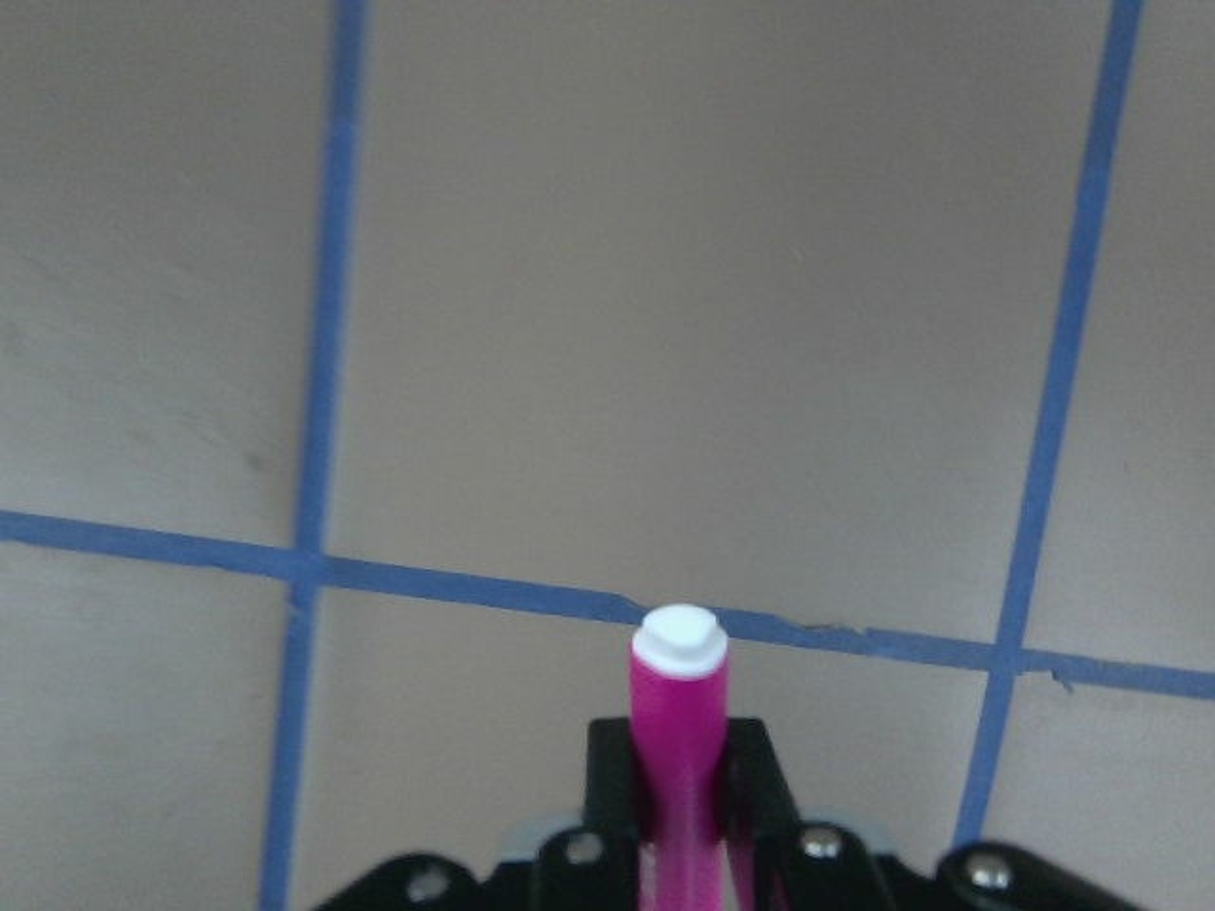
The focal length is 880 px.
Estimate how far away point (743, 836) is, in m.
0.132
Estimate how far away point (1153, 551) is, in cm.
30.4
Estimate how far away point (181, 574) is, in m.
0.283
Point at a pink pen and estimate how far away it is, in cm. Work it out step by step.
Pixel: (676, 669)
Edges: (640, 757), (720, 757)
Size in pixels = 720 - 640 = 80 px
Physical size ≈ 1.3 cm
Distance = focal length · physical size / size in pixels = 880 · 1.3 / 80 = 14.3 cm
